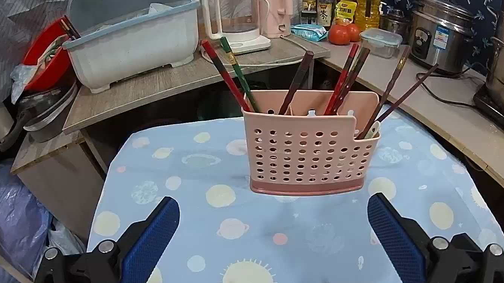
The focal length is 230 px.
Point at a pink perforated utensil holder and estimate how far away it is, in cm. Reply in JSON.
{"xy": [299, 154], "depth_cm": 30.4}
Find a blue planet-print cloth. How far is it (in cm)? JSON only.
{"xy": [294, 282], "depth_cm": 23.9}
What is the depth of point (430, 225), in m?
0.278
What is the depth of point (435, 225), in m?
0.277
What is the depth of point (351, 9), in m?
0.886
